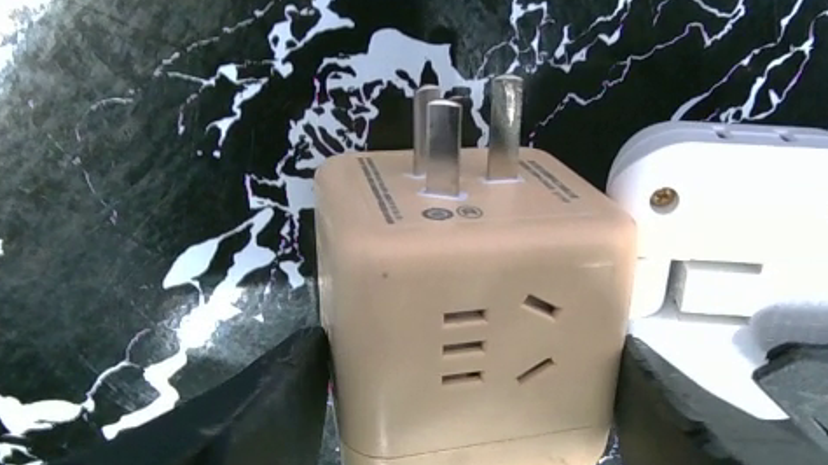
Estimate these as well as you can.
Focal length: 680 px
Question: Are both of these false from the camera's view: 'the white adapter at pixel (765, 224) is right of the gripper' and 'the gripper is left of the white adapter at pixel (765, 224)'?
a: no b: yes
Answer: a

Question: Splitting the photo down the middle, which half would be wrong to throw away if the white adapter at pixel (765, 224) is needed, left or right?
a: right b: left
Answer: a

